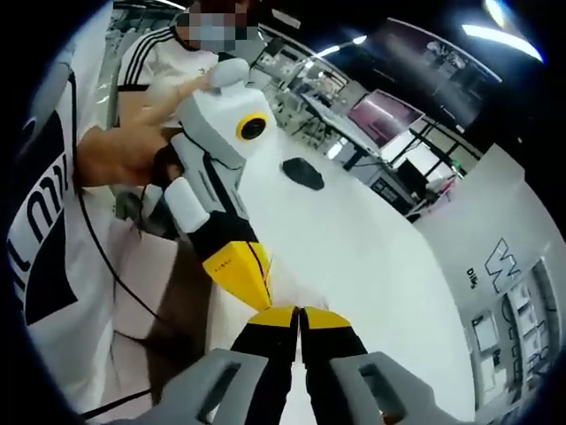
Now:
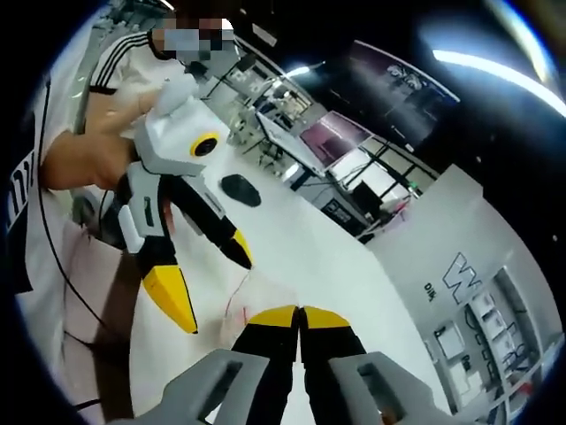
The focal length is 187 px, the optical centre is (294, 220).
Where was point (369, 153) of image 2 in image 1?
[411, 131]
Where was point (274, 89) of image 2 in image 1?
[307, 70]
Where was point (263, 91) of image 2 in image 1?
[296, 73]
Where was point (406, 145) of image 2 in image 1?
[456, 126]
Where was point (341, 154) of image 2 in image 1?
[395, 134]
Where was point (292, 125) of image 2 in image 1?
[330, 104]
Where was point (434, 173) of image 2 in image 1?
[477, 153]
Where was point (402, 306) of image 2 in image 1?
[448, 291]
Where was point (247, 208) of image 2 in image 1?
[310, 192]
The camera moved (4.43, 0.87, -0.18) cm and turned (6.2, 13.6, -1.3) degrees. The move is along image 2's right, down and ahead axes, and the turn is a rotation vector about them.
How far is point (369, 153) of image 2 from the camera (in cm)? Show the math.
Same point in image 1: (411, 131)
Lens distortion: too large to triangulate
Depth ≈ 448.1 cm
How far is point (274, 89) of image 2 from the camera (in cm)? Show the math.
Same point in image 1: (307, 70)
Lens distortion: too large to triangulate
Depth ≈ 428.4 cm
